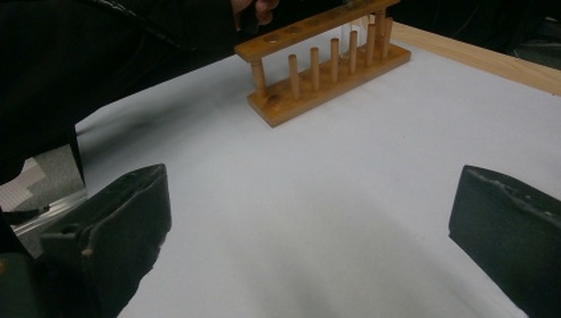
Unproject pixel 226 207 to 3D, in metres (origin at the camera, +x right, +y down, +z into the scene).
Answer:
(-0.052, 0.047, 0.282)

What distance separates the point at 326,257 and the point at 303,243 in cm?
2.3

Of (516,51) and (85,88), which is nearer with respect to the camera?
(85,88)

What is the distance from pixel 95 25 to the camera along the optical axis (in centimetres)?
27.2

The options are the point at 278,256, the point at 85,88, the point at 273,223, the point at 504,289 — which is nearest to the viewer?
the point at 504,289

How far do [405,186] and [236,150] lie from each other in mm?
187

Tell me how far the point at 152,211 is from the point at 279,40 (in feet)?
1.00

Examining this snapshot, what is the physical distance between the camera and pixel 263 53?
32.8cm

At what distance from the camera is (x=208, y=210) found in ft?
0.93

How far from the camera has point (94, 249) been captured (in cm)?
5.6

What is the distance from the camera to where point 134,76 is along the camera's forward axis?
1.031 feet

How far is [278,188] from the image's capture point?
0.29 m

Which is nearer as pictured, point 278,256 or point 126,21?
point 278,256

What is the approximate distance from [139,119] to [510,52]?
179.2 cm

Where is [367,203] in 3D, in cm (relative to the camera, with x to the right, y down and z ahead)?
(8.1, 4.0, 26.4)

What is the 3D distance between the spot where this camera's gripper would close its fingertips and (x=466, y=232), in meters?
0.06

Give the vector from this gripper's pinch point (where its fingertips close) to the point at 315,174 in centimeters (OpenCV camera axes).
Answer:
(2.8, 0.7, 18.4)

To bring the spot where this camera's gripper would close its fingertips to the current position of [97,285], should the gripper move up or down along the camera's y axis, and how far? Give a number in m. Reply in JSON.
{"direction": "down", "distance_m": 0.017}

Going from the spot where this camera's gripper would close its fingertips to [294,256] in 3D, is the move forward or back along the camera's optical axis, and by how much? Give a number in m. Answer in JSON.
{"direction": "forward", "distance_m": 0.126}

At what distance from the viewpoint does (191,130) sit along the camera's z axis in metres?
0.38

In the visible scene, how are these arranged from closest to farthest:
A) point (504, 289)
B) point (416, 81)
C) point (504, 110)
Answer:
point (504, 289) < point (504, 110) < point (416, 81)

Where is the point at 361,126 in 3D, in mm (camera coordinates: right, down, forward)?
(97, -39, 337)

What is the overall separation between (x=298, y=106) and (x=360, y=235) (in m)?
0.18

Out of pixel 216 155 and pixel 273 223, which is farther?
pixel 216 155

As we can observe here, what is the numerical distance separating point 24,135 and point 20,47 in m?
0.09

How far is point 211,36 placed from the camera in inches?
12.45

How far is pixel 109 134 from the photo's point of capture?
0.40 metres
